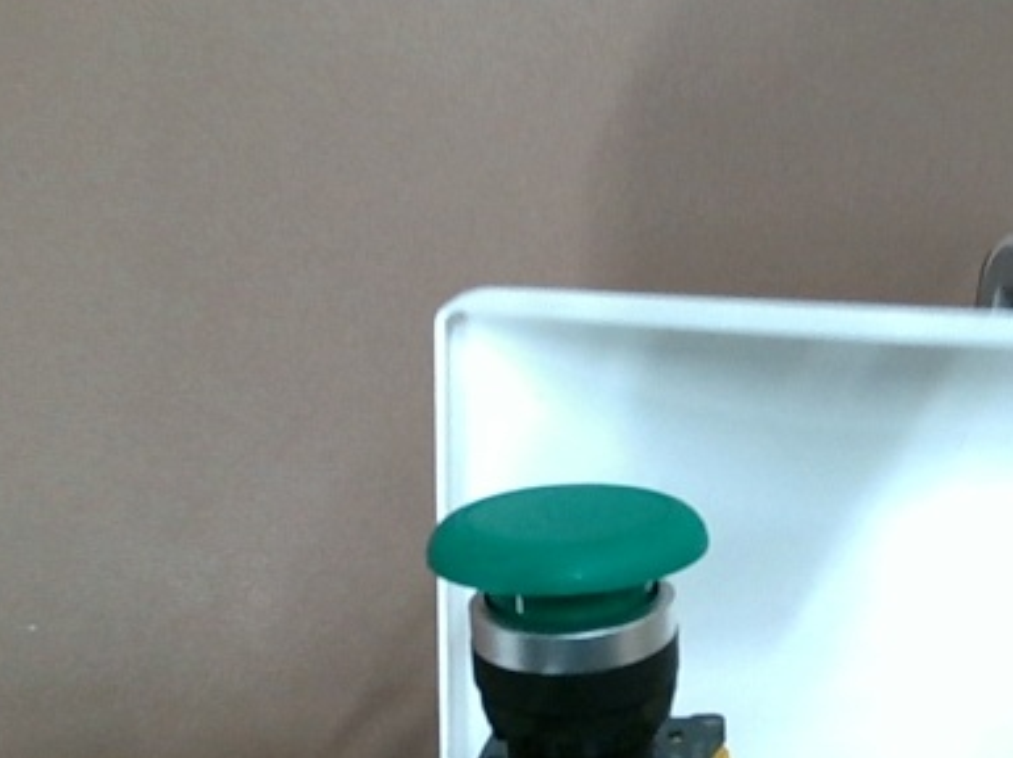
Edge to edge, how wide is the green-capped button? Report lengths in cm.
approximately 3.8 centimeters
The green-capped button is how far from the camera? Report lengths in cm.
approximately 14.0 centimeters
